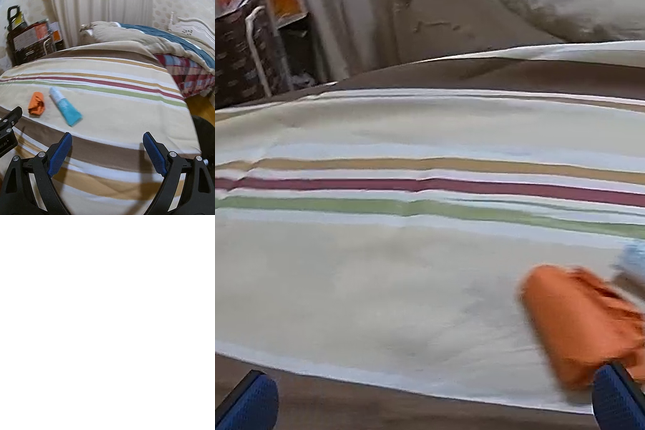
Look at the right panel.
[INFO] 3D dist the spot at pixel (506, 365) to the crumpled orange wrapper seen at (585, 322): 32 mm
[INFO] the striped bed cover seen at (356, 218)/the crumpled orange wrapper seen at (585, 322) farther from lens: the striped bed cover
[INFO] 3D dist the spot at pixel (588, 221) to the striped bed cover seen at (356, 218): 116 mm
